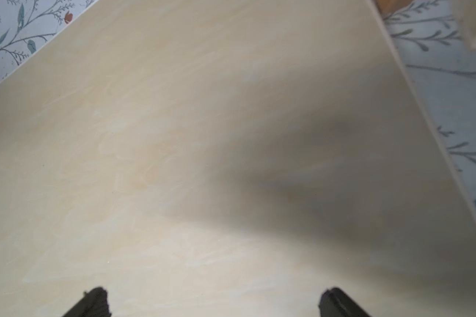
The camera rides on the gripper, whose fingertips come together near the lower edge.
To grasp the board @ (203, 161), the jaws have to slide left.
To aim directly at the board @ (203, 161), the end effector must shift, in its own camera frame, up.
